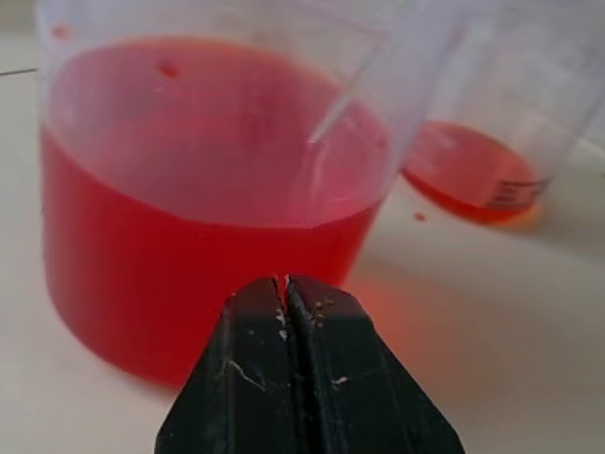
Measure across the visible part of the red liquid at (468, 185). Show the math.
Real span ≈ 3.3 cm
Edges: (455, 213), (492, 138)
Span in pixels = sqrt((492 - 455)^2 + (213 - 138)^2) = 84 px
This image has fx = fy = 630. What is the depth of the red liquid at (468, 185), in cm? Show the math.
Distance = focal length * real span / span in pixels = 630 * 3.3 / 84 = 24.8 cm
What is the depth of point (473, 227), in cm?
24.9
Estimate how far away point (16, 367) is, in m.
0.159
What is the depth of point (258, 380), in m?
0.066
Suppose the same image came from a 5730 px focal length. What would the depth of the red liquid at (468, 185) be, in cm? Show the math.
Distance = focal length * real span / span in pixels = 5730 * 3.3 / 84 = 225.1 cm
